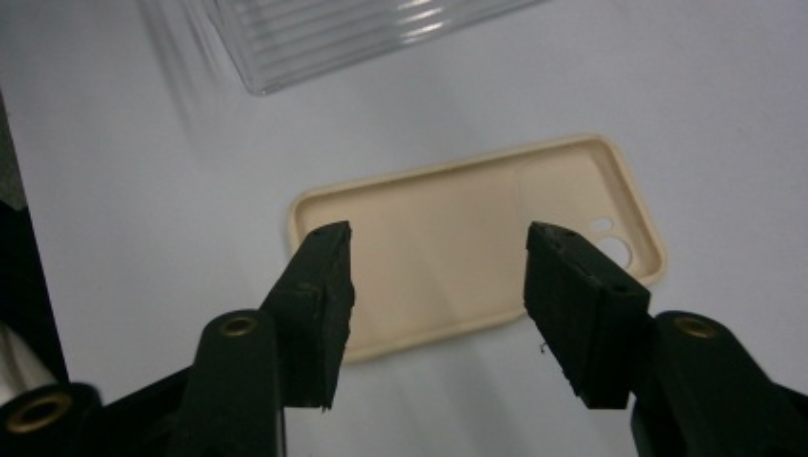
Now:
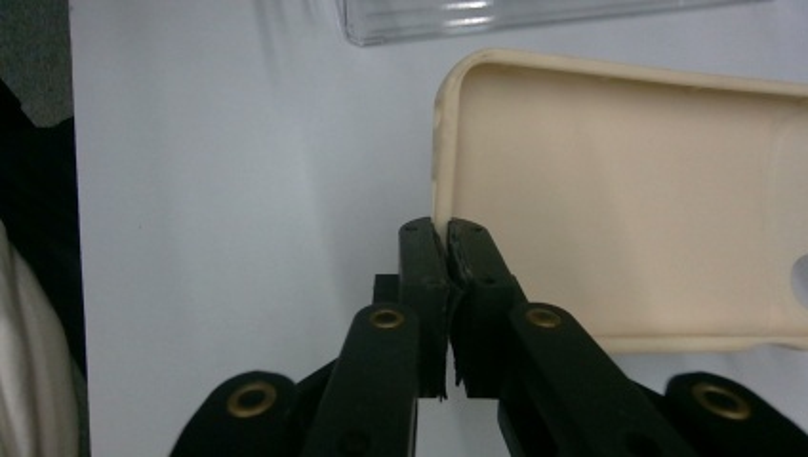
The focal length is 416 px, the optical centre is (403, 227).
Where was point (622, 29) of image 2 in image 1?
[487, 32]
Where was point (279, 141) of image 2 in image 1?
[203, 193]
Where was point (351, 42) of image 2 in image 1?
[252, 94]
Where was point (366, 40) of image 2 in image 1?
[265, 90]
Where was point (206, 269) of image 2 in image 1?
[159, 311]
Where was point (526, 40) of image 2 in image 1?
[404, 60]
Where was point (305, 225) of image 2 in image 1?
[235, 259]
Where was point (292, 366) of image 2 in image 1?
hidden
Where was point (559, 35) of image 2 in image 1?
[432, 49]
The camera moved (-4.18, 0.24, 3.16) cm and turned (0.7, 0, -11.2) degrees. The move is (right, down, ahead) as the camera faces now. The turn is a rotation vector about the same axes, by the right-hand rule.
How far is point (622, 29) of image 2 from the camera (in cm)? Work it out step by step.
Same point in image 1: (487, 32)
Lens distortion: small
With the camera's turn undone = (487, 32) rotated by (-0.7, 0, 11.2) degrees = (522, 58)
Parallax in x = 522 - 622 = -100 px
Pixels from centre = 522 - 403 = 119 px
Depth = (focal length · move right - pixels from centre · move ahead) / parallax = (416 · (-4.18) - 119 · 3.16) / (-100) = (-1738.88 - 376.04) / (-100) = -2114.92 / (-100) = 21.1 cm
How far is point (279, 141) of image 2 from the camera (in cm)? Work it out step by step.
Same point in image 1: (203, 193)
Lens distortion: small
With the camera's turn undone = (203, 193) rotated by (-0.7, 0, 11.2) degrees = (213, 160)
Parallax in x = 213 - 279 = -66 px
Pixels from centre = 213 - 403 = -190 px
Depth = (focal length · move right - pixels from centre · move ahead) / parallax = (416 · (-4.18) - (-190) · 3.16) / (-66) = (-1738.88 - (-600.4)) / (-66) = -1138.48 / (-66) = 17.2 cm
